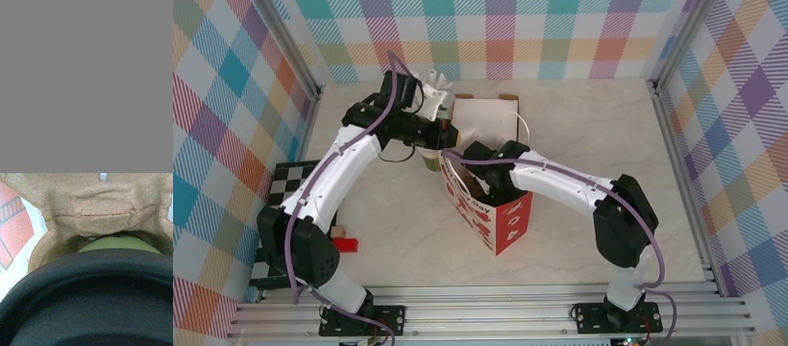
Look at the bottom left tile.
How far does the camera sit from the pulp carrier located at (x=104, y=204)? 130 millimetres
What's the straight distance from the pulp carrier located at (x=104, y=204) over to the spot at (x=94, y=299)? 85 millimetres
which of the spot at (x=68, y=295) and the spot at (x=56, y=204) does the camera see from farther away The spot at (x=56, y=204)
